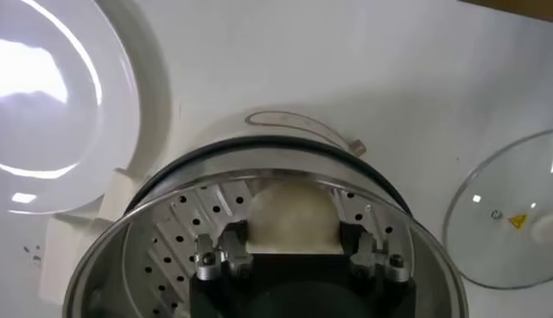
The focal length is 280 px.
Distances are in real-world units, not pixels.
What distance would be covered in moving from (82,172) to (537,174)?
642 millimetres

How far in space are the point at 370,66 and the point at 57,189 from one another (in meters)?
0.444

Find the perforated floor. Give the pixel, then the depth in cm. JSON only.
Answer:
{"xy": [165, 251], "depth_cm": 26.4}

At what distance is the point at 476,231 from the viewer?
0.441 m

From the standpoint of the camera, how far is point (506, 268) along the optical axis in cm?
47.1

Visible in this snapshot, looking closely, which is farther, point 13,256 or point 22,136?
point 13,256

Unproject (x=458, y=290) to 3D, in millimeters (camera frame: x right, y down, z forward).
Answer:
(126, 92, 197)

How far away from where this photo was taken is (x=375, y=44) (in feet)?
1.131

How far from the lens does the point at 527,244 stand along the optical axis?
453 mm

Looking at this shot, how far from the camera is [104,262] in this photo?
9.02 inches

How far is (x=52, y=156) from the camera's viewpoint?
367 millimetres

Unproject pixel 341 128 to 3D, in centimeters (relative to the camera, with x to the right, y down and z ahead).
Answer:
(8.3, -4.3, 38.0)

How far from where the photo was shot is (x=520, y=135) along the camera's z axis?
398 millimetres

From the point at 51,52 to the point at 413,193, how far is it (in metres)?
0.502

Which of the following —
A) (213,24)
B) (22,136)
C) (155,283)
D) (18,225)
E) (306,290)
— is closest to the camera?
(306,290)

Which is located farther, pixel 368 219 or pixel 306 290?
pixel 368 219

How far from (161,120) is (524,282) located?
64.6 cm

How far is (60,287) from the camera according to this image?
214mm
